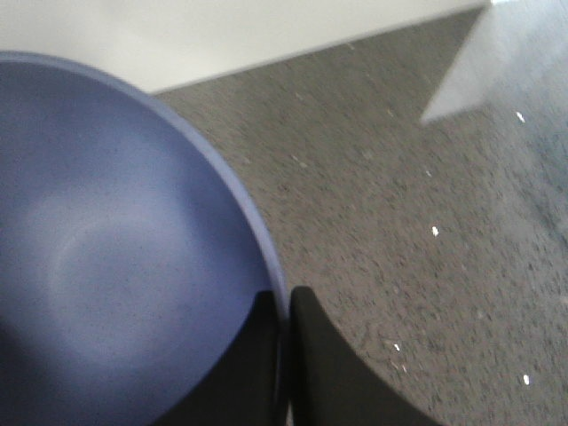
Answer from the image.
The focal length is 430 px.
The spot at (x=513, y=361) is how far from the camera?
34.3cm
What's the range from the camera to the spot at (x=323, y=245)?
37.8cm
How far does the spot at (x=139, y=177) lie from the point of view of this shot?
15.5cm
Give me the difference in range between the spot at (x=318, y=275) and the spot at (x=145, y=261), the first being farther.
20.2cm
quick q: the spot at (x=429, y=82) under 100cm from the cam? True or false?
true
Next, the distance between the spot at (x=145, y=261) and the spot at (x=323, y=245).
23.0cm
